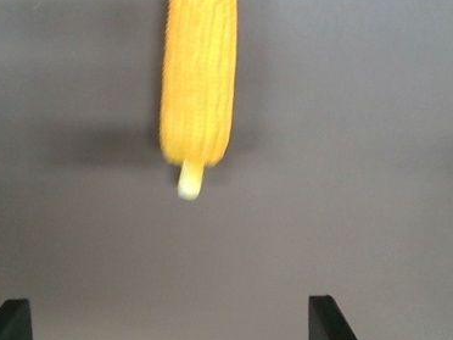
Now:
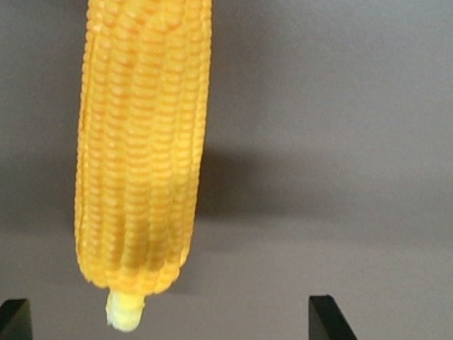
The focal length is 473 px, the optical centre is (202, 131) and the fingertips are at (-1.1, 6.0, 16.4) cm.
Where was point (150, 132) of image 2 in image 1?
[208, 60]
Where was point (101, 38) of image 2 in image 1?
[179, 11]
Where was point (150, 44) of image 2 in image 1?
[206, 12]
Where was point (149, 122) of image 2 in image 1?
[207, 54]
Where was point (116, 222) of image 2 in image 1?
[188, 115]
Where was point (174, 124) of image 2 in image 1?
[221, 56]
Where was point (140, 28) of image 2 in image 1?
[200, 3]
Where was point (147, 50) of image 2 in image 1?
[205, 15]
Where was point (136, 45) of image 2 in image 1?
[199, 13]
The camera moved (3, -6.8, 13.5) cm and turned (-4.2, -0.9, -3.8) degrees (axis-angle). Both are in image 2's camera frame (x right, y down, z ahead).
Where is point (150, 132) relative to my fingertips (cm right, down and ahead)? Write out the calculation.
Match in image 1: (208, 60)
Lens distortion: small
Corrected for the turn = (208, 60) rotated by (4.2, 0.9, 3.8) degrees = (221, 25)
Shift in y = 25 - 132 = -107 px
Pixels from centre = 25 - 131 = -106 px
Depth = (focal length × move down - pixels from centre × move ahead) / shift = (473 × (-6.8) - (-106) × 13.5) / (-107) = (-3216.4 - (-1431)) / (-107) = -1785.4 / (-107) = 16.7 cm
Right of the camera = (x - centre x) × depth / focal length = (150 - 202) × 16.7 / 473 = -1.8 cm
Down from the camera = (y - centre y) × depth / focal length = (132 - 131) × 16.7 / 473 = 0.0 cm
Offset = (right, down, depth) - fingertips = (-1.8, 0.0, 16.7) - (-1.1, 6.0, 16.4) = (-0.7, -6.0, 0.3) cm
Between the fingers? no
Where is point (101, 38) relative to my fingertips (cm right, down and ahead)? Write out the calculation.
Match in image 1: (179, 11)
Lens distortion: small
Corrected for the turn = (179, 11) rotated by (4.2, 0.9, 3.8) degrees = (195, -28)
Shift in x = 195 - 101 = 94 px
Pixels from centre = 195 - 202 = -7 px
Depth = (focal length × move right - pixels from centre × move ahead) / shift = (473 × 3 - (-7) × 13.5) / 94 = (1419 - (-94.5)) / 94 = 1513.5 / 94 = 16.1 cm
Right of the camera = (x - centre x) × depth / focal length = (101 - 202) × 16.1 / 473 = -3.4 cm
Down from the camera = (y - centre y) × depth / focal length = (38 - 131) × 16.1 / 473 = -3.2 cm
Offset = (right, down, depth) - fingertips = (-3.4, -3.2, 16.1) - (-1.1, 6.0, 16.4) = (-2.3, -9.2, -0.3) cm
Between the fingers? no
